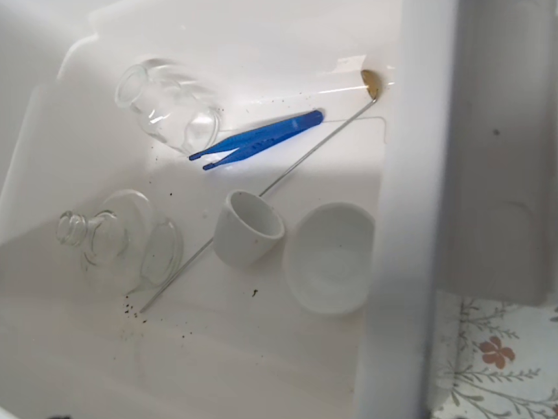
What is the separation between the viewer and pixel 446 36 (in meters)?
0.10

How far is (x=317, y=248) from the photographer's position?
291 millimetres

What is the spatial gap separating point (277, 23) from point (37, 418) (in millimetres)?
224

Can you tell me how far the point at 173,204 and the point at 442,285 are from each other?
317 millimetres

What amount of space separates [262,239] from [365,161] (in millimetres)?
83

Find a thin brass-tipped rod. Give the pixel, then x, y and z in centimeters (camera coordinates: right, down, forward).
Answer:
(290, 173), at (0.7, -2.5, 32.0)

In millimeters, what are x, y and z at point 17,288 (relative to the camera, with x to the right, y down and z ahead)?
(-191, 53, 309)

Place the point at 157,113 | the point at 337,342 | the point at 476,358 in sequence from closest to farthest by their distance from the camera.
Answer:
the point at 476,358 < the point at 337,342 < the point at 157,113

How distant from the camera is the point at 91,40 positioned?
323 millimetres

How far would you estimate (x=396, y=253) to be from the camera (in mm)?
91

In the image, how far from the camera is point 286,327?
0.29 meters

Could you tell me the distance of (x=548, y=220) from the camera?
0.10 metres

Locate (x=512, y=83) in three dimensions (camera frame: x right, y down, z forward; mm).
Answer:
(60, -31, 116)

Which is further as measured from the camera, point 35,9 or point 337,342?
point 35,9

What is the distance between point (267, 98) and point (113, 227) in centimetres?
15.1

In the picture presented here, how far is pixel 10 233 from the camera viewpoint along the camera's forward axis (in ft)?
1.00

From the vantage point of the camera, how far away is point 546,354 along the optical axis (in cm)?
21.7

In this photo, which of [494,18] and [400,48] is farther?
[494,18]
